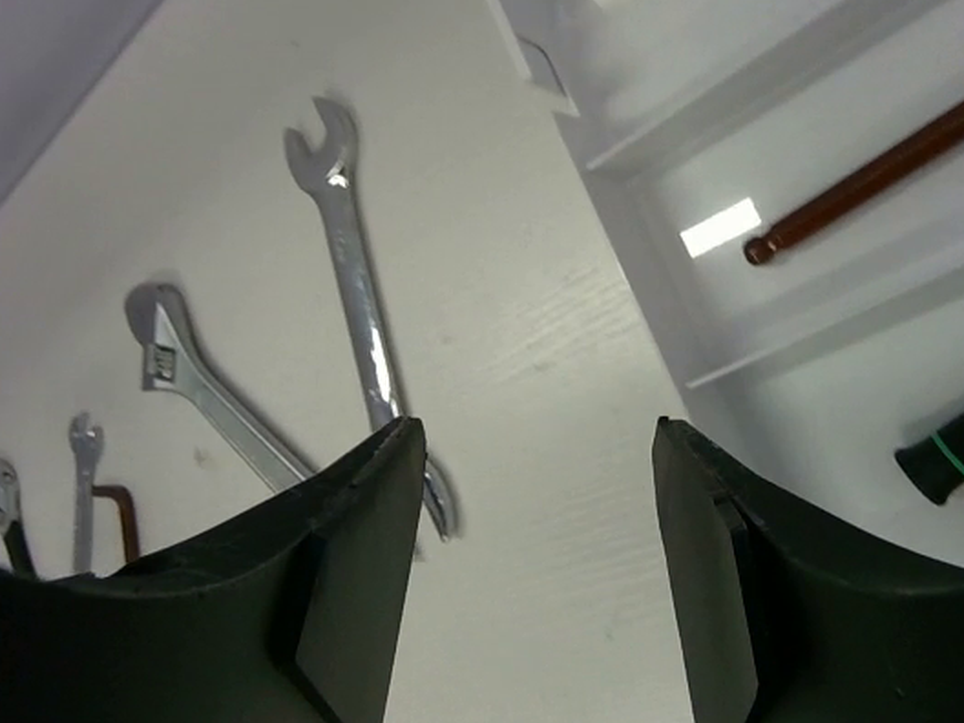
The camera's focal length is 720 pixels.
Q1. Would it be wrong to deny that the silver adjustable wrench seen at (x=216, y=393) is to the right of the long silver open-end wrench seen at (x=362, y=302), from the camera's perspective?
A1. No

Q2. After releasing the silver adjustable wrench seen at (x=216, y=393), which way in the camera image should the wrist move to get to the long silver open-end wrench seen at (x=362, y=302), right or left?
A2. Right

